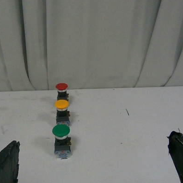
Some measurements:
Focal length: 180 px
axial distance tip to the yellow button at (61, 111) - 32.8 cm
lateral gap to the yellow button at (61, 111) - left: 3.6 cm
